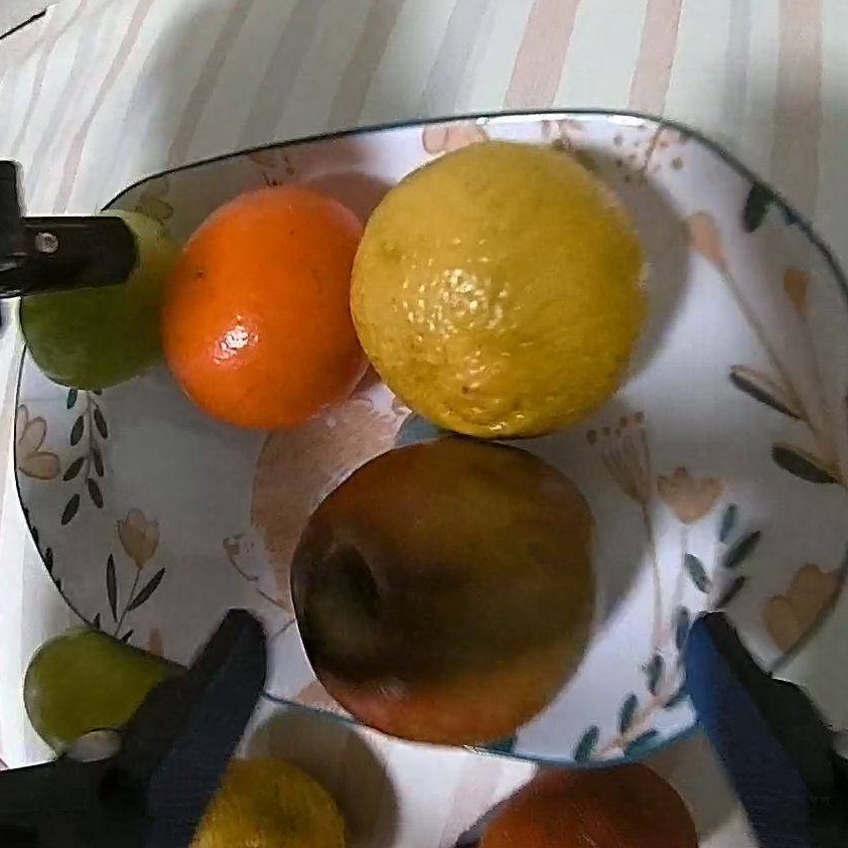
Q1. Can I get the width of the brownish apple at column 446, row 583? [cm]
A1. 5.8

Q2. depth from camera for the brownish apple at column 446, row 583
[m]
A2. 0.102

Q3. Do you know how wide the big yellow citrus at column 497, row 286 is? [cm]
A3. 5.7

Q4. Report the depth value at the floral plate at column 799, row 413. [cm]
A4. 12.9

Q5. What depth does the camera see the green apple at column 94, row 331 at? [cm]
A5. 15.5

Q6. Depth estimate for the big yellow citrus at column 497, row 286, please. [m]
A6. 0.104

